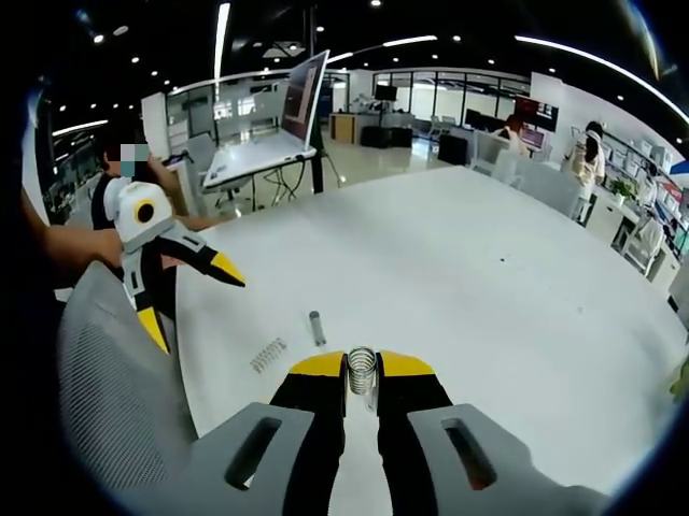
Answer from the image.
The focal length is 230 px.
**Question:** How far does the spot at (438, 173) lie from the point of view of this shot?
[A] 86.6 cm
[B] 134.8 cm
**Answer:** [A]

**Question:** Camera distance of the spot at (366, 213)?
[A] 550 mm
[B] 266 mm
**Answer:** [A]

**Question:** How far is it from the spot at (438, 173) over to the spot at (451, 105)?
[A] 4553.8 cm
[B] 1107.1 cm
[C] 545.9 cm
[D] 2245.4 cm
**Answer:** [C]

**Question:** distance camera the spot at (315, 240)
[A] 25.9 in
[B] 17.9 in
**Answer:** [B]

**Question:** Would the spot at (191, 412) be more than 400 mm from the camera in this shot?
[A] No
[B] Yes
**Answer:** [A]

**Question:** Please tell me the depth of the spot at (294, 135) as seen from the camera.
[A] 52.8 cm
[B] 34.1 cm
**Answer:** [A]

